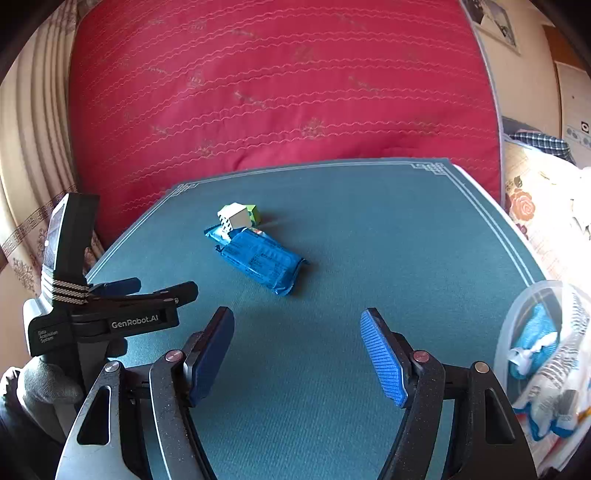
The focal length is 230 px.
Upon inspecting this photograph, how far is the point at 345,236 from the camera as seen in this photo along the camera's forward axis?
0.286 metres

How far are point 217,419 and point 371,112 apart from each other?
2.177ft

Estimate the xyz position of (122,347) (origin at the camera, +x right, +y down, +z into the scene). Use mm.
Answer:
(-148, 83, 141)

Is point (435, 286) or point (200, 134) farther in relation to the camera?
point (200, 134)

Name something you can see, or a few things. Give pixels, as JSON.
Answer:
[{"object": "curtain", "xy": [34, 148]}, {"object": "bed", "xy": [543, 192]}, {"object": "green dotted tile", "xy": [255, 214]}]

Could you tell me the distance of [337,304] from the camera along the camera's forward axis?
209 millimetres

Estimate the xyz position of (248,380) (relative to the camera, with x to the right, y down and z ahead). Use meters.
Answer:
(-0.038, 0.105, 0.161)

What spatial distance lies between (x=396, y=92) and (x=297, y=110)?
0.280m

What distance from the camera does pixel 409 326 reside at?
17.3cm

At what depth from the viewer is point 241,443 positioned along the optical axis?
118mm

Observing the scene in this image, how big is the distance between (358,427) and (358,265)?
0.165 m

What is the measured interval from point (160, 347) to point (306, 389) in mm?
157

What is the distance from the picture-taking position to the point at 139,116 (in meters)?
0.542

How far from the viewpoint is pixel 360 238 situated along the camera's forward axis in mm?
278

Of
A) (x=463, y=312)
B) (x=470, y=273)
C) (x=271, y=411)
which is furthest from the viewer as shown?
(x=470, y=273)

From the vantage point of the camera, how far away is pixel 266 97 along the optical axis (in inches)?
20.39

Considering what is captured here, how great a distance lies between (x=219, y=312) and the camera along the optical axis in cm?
10.7

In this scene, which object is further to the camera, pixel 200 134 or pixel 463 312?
pixel 200 134
